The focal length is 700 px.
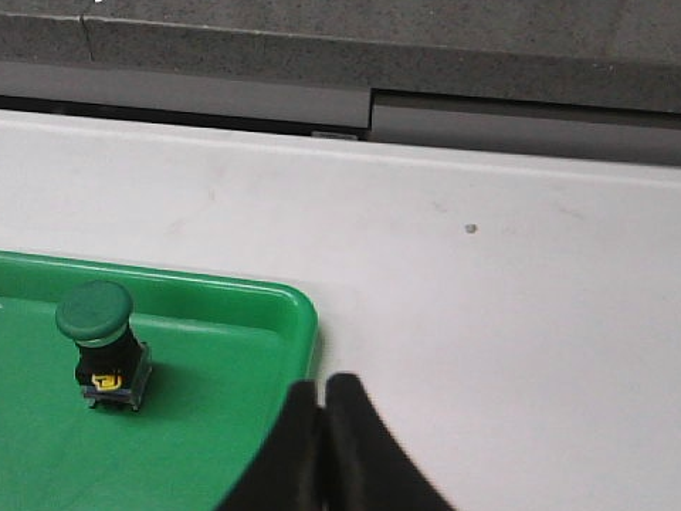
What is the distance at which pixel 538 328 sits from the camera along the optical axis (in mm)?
459

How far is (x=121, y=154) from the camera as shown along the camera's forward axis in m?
0.570

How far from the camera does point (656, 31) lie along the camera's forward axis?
530mm

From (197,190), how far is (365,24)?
181 mm

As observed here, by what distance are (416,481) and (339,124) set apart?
0.531 m

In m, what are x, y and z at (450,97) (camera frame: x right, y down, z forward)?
(0.091, -0.132, 0.582)

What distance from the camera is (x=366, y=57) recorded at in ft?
1.711

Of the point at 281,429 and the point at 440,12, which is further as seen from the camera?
the point at 440,12

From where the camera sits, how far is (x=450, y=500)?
0.378 meters

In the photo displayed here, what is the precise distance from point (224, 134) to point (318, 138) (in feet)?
0.263

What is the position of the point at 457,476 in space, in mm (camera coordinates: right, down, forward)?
(64, 120, 388)

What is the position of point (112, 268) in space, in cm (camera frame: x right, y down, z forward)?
(-14.7, 0.9, 44.7)

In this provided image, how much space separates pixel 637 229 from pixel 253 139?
0.309 m

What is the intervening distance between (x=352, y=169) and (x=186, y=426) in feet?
0.829

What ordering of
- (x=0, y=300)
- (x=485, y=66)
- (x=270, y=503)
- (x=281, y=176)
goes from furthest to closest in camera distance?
(x=281, y=176) > (x=485, y=66) > (x=0, y=300) > (x=270, y=503)

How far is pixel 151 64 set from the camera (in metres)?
0.547

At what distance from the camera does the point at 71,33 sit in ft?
1.754

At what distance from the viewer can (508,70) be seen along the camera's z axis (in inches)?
20.29

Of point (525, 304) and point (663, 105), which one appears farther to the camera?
point (663, 105)

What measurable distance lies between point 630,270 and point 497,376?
0.456ft

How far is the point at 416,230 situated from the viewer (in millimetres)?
518

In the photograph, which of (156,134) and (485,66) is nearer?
(485,66)

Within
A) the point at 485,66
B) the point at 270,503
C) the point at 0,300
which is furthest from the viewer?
the point at 485,66
